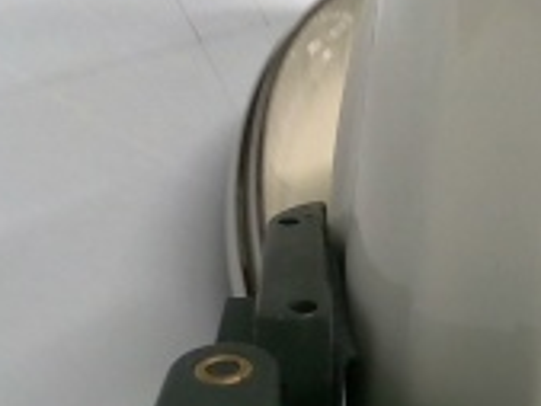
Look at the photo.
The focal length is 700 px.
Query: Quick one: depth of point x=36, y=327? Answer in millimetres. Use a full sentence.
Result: In camera coordinates, point x=36, y=327 has a depth of 155 mm.
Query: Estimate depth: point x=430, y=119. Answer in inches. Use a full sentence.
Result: In camera coordinates, point x=430, y=119 has a depth of 2.6 in.
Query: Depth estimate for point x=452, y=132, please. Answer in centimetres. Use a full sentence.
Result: From where the picture was taken, point x=452, y=132 is about 6.4 cm away.
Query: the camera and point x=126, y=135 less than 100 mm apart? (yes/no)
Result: No
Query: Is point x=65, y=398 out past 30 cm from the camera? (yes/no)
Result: No
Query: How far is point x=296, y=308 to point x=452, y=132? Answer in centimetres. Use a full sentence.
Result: As the crow flies, point x=296, y=308 to point x=452, y=132 is 3.1 cm.
